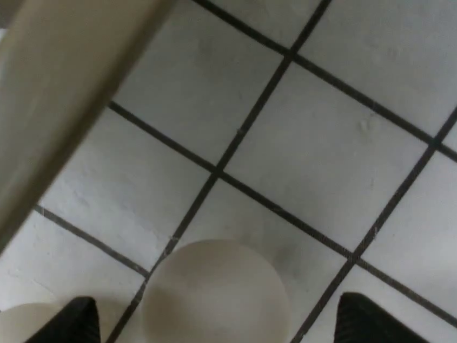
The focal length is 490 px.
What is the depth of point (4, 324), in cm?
15.8
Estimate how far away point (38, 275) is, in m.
0.158
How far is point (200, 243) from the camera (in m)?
0.149
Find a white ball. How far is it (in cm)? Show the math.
Location: (216, 313)
Opposite edges: (141, 315), (290, 315)
Size in the image = 290 - 141 = 149 px
True size ~ 4.6 cm
Distance = focal length * true size / size in the image = 490 * 4.6 / 149 = 15.1 cm
